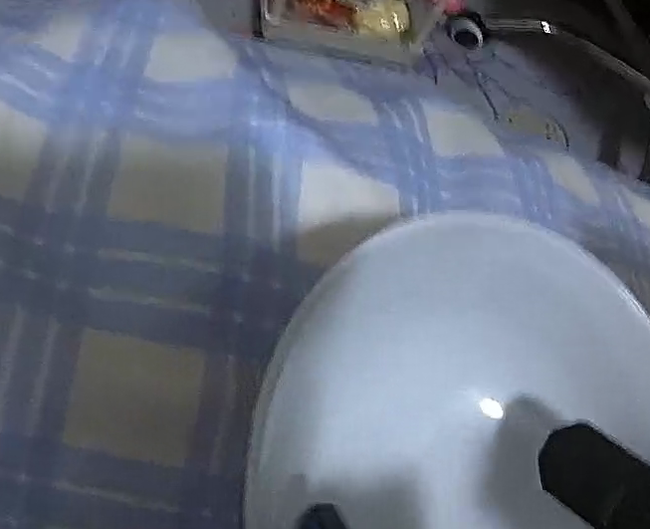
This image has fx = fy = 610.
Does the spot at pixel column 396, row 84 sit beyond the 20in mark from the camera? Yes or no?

No.

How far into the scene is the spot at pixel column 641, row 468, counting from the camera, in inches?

Approximately 4.7in.

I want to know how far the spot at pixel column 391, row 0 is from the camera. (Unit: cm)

The depth is 73.9cm.

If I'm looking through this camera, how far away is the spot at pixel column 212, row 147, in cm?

16.3cm.

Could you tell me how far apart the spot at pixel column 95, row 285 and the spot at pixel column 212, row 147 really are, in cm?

They're about 5.1cm apart.

